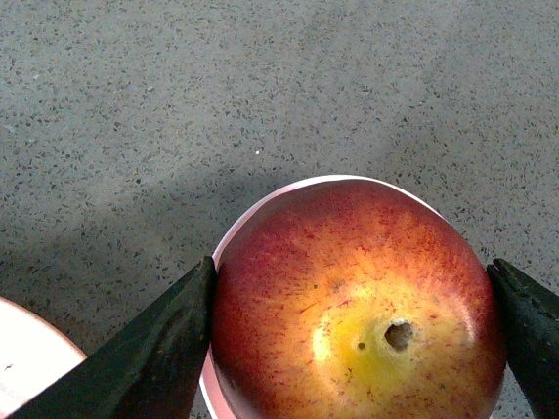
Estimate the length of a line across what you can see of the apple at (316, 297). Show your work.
Physical size: about 6.4 cm
Opposite edges: (215, 297), (494, 297)
Apparent size = 494 - 215 = 279 px
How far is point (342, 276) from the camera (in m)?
0.079
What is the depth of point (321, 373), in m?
0.075
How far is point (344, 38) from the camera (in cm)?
26.1
